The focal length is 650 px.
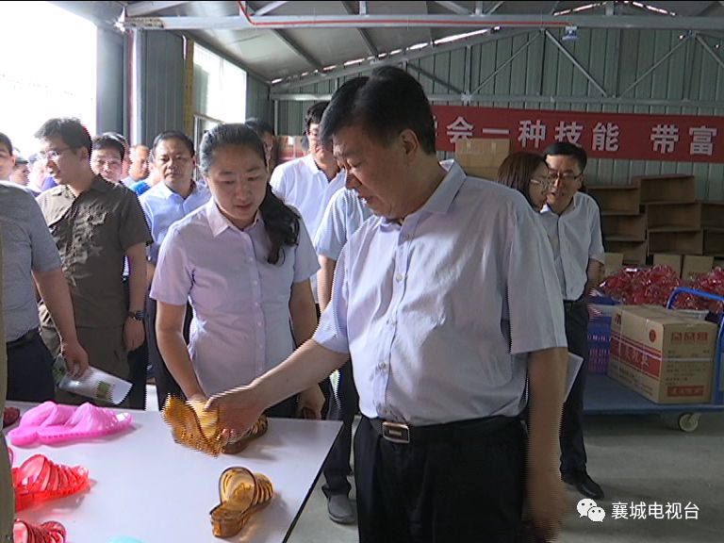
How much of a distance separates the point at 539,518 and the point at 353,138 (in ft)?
2.35

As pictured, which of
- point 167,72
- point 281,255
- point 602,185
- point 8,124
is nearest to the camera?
point 281,255

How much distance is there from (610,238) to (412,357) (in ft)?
25.7

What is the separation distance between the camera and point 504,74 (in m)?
8.54

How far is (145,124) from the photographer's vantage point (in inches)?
188

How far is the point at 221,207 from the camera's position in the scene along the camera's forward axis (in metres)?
1.64

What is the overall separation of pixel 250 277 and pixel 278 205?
23 centimetres

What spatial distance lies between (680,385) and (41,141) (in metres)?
3.22

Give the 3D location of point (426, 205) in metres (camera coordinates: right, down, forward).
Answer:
(0.11, -0.11, 1.11)

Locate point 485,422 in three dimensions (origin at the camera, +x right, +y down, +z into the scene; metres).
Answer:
(0.21, 0.25, 1.09)

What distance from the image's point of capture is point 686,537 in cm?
246

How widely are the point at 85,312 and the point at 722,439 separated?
10.7 feet

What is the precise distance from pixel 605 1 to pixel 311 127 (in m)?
6.95

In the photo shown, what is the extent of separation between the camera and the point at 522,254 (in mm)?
1044

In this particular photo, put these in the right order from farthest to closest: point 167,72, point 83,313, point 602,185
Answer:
point 602,185, point 167,72, point 83,313

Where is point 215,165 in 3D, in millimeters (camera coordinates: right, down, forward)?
(-358, -259, 1579)

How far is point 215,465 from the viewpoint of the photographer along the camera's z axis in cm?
126

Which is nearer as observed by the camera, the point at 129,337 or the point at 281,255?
the point at 281,255

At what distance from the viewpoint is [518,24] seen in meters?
5.38

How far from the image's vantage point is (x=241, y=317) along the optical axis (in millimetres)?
1654

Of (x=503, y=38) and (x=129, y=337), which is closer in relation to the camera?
(x=129, y=337)

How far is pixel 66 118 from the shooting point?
2.32 metres

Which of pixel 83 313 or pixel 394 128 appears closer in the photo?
pixel 394 128
